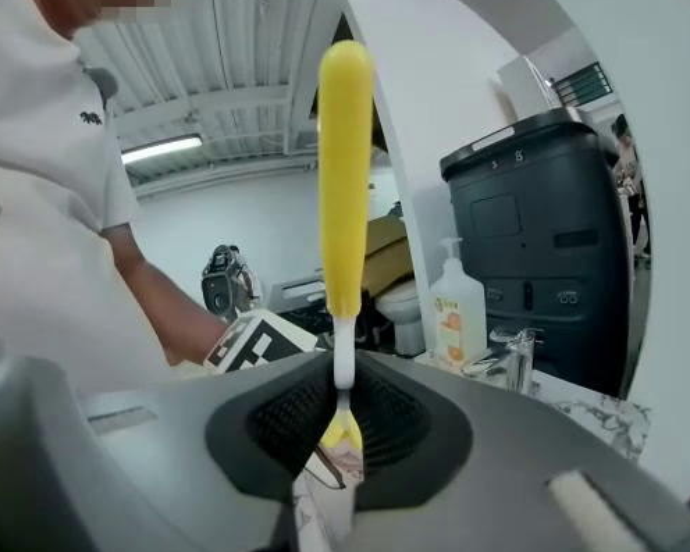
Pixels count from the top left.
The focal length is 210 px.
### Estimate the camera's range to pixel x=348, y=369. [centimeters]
10.0 cm

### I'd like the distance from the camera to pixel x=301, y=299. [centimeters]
109.1 cm

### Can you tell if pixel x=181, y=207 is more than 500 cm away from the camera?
nope

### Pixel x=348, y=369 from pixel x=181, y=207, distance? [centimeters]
421.6 cm

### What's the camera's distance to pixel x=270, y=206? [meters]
3.389 m

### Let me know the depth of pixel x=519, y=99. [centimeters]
93.2 cm

